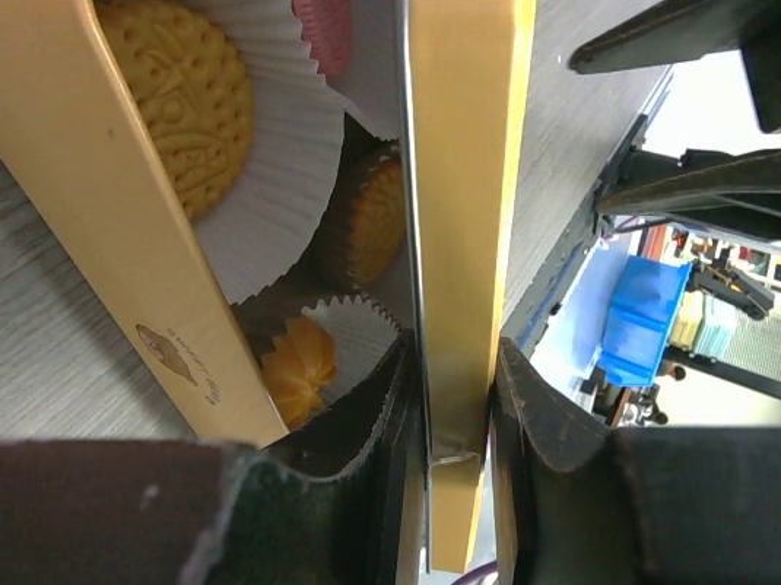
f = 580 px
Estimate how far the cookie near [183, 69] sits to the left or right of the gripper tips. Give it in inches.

2.5 in left

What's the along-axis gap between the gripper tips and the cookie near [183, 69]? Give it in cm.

4.1 cm

